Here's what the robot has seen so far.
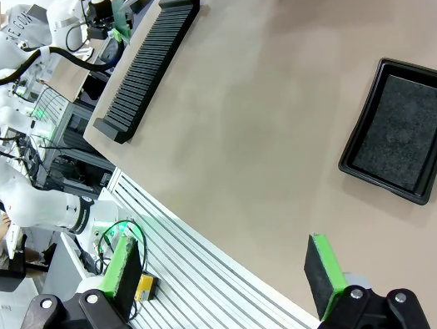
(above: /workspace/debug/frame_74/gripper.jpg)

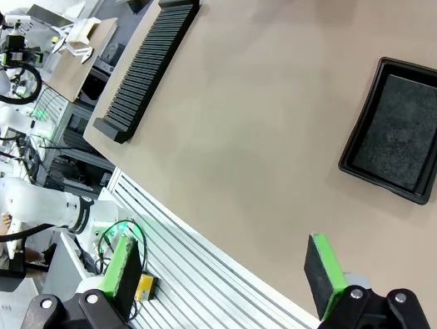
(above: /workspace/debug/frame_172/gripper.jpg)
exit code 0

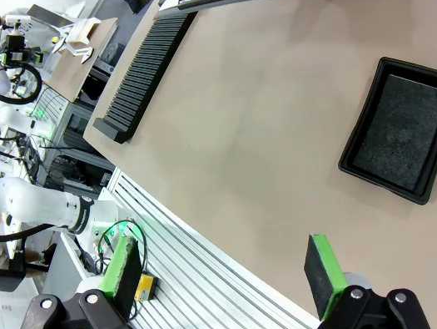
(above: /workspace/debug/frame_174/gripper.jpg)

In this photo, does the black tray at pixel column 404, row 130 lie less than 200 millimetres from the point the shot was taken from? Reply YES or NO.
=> NO
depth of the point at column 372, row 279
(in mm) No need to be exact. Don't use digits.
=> three hundred fifty millimetres
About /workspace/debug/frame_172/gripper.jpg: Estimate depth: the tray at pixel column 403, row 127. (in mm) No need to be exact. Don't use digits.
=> three hundred seventy millimetres
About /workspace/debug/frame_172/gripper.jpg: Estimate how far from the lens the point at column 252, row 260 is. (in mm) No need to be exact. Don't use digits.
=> four hundred seventy-seven millimetres
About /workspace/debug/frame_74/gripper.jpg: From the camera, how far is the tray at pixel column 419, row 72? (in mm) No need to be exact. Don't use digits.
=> three hundred fifty-six millimetres
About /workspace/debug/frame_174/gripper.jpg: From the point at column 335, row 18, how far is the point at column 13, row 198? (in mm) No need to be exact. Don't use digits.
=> eight hundred ninety-four millimetres
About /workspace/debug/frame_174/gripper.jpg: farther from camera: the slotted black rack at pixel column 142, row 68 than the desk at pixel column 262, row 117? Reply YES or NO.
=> YES
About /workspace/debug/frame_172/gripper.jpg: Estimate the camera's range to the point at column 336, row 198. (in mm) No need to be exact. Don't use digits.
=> four hundred nineteen millimetres
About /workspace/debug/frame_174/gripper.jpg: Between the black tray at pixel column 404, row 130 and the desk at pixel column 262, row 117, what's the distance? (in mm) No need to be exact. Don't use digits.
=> two hundred fifty-seven millimetres
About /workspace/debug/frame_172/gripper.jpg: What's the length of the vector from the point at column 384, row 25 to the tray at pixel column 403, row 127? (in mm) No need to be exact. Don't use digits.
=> two hundred three millimetres
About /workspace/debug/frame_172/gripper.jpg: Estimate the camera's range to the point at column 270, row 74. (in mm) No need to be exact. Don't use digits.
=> five hundred sixty-three millimetres
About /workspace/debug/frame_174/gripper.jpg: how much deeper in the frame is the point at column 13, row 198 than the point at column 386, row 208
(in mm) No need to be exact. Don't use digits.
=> three hundred twenty-four millimetres
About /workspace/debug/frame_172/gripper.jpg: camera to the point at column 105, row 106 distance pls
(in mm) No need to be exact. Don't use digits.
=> nine hundred fifty-eight millimetres
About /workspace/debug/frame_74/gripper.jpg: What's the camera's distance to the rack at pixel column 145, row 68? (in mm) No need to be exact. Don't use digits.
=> eight hundred thirty-five millimetres
